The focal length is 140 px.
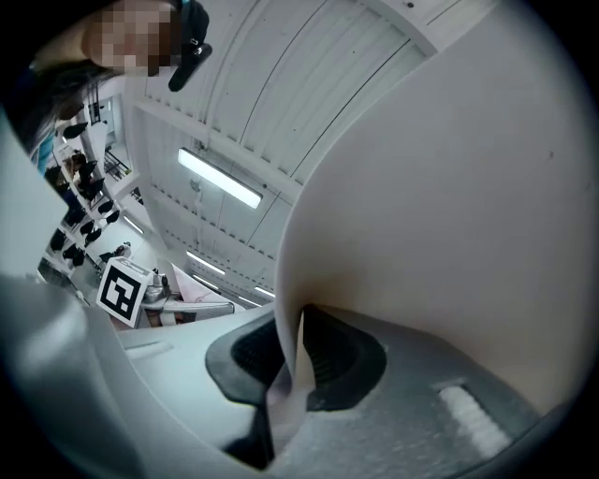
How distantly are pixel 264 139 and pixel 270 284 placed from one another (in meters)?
4.022

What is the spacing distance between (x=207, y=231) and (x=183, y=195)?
37.10 inches

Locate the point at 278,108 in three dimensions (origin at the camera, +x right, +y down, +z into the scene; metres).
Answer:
(-0.204, -1.184, 1.060)

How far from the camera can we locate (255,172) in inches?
57.56

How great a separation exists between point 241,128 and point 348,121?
1.088 meters

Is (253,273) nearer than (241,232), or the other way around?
(241,232)

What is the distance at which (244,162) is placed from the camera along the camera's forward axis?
4.558 ft

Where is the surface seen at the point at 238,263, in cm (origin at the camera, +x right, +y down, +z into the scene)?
(-171.5, 79.0, 368.6)

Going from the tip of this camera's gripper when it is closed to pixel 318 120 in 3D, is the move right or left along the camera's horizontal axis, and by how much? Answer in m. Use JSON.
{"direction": "right", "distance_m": 0.176}

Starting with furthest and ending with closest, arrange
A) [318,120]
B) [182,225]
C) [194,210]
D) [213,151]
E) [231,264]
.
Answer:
[231,264], [182,225], [194,210], [213,151], [318,120]

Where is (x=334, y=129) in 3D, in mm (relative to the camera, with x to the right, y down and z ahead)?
(318, -974, 1110)

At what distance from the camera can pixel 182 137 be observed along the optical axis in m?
1.374

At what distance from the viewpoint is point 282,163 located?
4.841 feet

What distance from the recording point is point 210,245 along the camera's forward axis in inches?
132.67

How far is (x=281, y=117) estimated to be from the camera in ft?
3.666

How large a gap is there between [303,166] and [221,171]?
88.4 cm

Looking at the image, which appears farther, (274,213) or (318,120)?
(274,213)

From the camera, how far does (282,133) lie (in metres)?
1.231

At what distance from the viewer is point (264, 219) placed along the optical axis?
2201 mm

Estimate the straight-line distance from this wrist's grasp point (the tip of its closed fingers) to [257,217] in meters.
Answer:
2.234

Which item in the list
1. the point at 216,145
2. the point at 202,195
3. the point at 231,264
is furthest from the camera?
the point at 231,264

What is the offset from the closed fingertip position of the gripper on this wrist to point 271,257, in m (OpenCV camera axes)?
(-0.609, 0.445, 2.910)

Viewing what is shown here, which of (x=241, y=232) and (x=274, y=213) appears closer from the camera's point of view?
(x=274, y=213)

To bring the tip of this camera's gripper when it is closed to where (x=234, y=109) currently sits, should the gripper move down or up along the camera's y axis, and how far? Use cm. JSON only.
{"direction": "up", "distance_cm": 134.7}

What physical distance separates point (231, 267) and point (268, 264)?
1.587 m

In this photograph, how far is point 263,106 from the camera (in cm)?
105.4

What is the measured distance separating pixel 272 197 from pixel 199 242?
297.8 cm
